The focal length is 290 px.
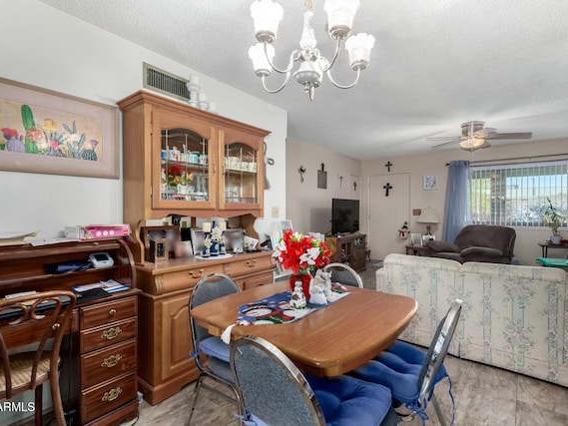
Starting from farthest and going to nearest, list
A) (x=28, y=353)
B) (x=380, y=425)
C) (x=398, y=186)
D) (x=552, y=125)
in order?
(x=398, y=186), (x=552, y=125), (x=28, y=353), (x=380, y=425)

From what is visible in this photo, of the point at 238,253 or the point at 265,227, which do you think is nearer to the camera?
the point at 238,253

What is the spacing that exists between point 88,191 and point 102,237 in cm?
40

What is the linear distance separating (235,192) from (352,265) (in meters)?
3.48

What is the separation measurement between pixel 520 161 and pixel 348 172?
3.20 meters

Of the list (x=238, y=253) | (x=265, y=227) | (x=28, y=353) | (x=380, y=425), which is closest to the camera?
(x=380, y=425)

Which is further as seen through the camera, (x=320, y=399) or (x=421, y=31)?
(x=421, y=31)

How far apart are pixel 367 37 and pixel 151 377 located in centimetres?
245

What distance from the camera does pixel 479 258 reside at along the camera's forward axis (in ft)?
15.2

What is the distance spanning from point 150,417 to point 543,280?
284 cm

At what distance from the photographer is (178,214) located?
7.56 feet

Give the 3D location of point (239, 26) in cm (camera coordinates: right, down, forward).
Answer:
(-31, -128, 202)

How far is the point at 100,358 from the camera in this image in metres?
1.66

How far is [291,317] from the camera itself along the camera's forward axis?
4.82ft

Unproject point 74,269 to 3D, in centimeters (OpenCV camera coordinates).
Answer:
(-126, 34, 176)

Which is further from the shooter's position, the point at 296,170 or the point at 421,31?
the point at 296,170

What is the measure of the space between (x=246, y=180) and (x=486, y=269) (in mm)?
2173

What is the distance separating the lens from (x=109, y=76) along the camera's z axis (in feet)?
6.94

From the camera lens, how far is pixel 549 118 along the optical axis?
400 cm

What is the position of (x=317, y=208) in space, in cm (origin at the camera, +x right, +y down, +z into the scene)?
(66, -10, 571)

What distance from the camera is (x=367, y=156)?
22.1ft

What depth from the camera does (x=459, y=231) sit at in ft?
19.2

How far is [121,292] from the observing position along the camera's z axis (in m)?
1.75
